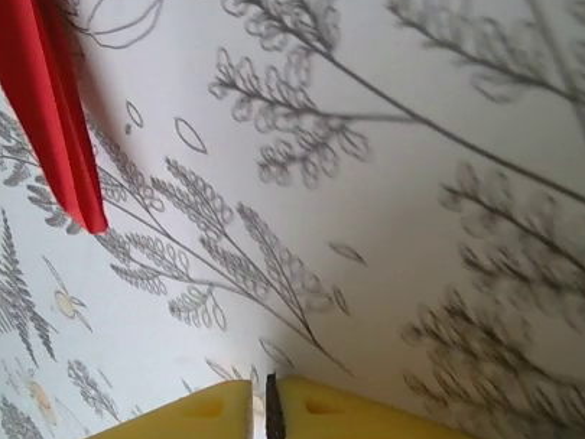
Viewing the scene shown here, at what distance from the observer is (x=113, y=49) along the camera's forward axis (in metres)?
0.087

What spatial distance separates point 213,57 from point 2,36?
1.75 inches

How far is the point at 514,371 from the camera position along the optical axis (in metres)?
0.064

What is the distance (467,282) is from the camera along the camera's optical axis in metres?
0.063

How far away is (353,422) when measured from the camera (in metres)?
0.076

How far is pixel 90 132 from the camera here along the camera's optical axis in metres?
0.101

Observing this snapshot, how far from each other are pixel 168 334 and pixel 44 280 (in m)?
0.053

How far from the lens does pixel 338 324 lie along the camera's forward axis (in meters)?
0.080

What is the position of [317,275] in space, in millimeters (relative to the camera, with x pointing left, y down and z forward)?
(-3, 8, 78)

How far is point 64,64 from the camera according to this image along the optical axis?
0.308ft

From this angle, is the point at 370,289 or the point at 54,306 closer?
the point at 370,289

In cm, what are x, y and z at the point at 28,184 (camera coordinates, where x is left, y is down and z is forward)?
(6.2, -0.8, 12.9)

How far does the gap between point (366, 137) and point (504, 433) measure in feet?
0.127

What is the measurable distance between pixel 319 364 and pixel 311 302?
0.036ft

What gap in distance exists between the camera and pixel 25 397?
207 mm

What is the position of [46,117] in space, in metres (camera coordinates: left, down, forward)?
(0.044, -0.018, 0.097)

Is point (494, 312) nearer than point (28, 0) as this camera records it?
Yes

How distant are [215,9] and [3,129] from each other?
8.0cm

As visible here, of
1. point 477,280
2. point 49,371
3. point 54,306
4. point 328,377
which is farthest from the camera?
point 49,371

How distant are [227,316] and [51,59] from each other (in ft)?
0.175

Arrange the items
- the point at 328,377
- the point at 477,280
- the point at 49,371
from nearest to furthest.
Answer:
the point at 477,280 → the point at 328,377 → the point at 49,371

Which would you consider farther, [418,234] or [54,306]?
[54,306]

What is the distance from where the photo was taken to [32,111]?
97 millimetres
